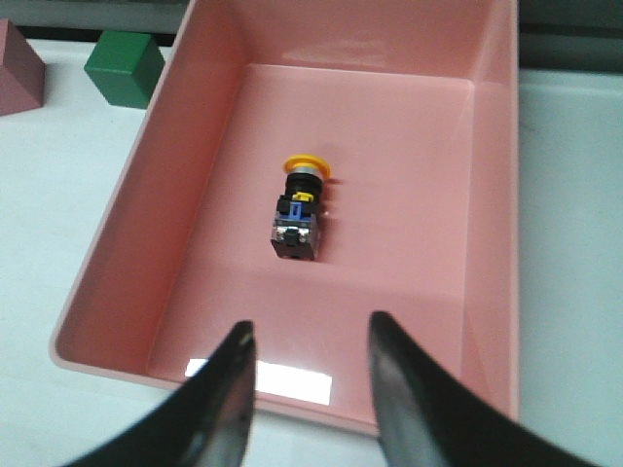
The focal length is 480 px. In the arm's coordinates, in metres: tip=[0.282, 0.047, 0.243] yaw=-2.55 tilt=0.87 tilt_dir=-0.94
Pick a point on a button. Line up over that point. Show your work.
Button: pixel (299, 208)
Spot straight below the gripper: (336, 423)
Error right in the picture ≈ -0.021 m
Error up in the picture ≈ 0.149 m
Picture right, in the arm's axes = (cos(yaw), sin(yaw)) = (cos(-2.55), sin(-2.55)) = (-0.830, -0.558)
Picture up, in the arm's axes = (-sin(yaw), cos(yaw)) = (0.558, -0.830)
Move = error right × picture right + error up × picture up = -0.021 × (-0.830, -0.558) + 0.149 × (0.558, -0.830) = (0.101, -0.112) m
Target = tip + move = (0.282, 0.047) + (0.101, -0.112) = (0.383, -0.065) m
Length of the move = √(0.101² + (-0.112)²) = 0.151 m
Lined up before moving (within 0.02 m)? 0.151 ≥ 0.02, so no
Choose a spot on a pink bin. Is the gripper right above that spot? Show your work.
Pink bin: pixel (126, 200)
Spot straight below the gripper: (336, 423)
Error right in the picture ≈ -0.125 m
Error up in the picture ≈ 0.131 m
Picture right, in the arm's axes = (cos(yaw), sin(yaw)) = (cos(-2.55), sin(-2.55)) = (-0.830, -0.558)
Picture up, in the arm's axes = (-sin(yaw), cos(yaw)) = (0.558, -0.830)
Move = error right × picture right + error up × picture up = -0.125 × (-0.830, -0.558) + 0.131 × (0.558, -0.830) = (0.177, -0.039) m
Target = tip + move = (0.282, 0.047) + (0.177, -0.039) = (0.459, 0.008) m
Length of the move = √(0.177² + (-0.039)²) = 0.181 m
Lined up (within 0.02 m)? 0.181 ≥ 0.02, so no
